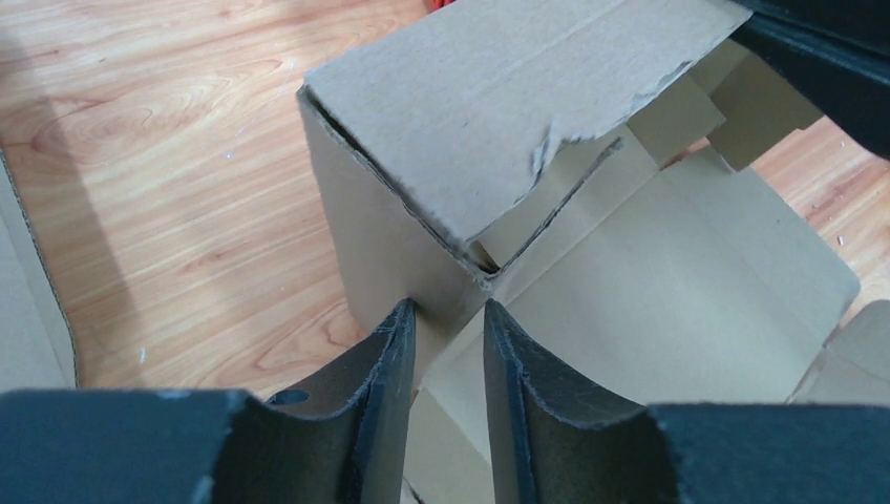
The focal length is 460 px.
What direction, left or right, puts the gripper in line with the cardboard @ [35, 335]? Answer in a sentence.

The answer is left.

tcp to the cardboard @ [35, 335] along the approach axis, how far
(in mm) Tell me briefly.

Still 28 mm.

